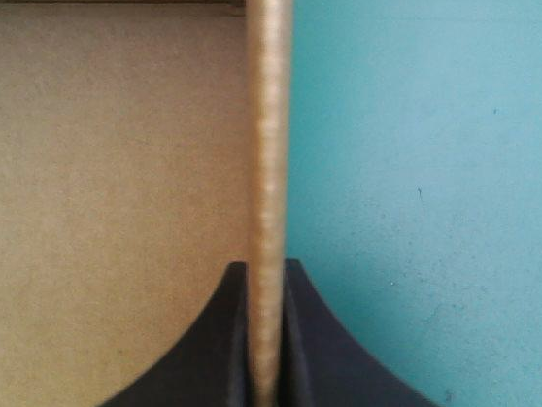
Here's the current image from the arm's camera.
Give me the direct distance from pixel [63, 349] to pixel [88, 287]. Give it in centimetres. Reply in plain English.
Looks like 2.5 cm.

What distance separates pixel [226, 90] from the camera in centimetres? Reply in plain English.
Roughly 15.9 cm from the viewpoint.

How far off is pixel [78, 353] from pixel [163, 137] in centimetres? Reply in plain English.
It comes to 8.3 cm.

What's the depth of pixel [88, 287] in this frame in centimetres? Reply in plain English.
17.2 cm or so.

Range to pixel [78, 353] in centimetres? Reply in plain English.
That's 17.6 cm.

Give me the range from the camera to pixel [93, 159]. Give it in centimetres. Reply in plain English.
Around 16.5 cm.

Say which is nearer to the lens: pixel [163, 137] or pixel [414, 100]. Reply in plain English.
Pixel [163, 137].

